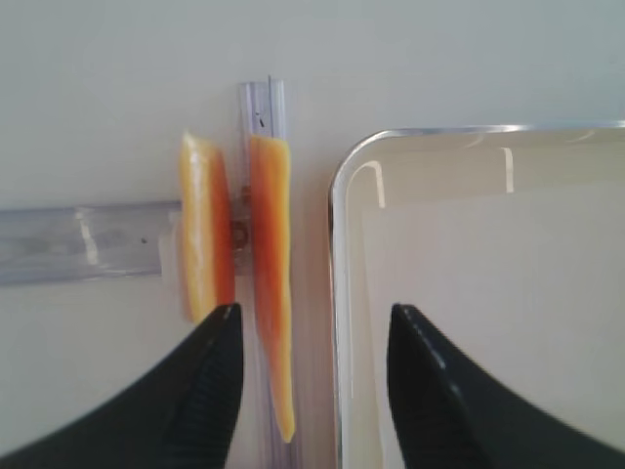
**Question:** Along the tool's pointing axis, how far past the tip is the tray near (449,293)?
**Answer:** ~10.7 cm

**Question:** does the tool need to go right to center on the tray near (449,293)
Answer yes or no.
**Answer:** yes

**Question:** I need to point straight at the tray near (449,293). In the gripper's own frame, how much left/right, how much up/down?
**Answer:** right 6.8 cm, down 5.5 cm

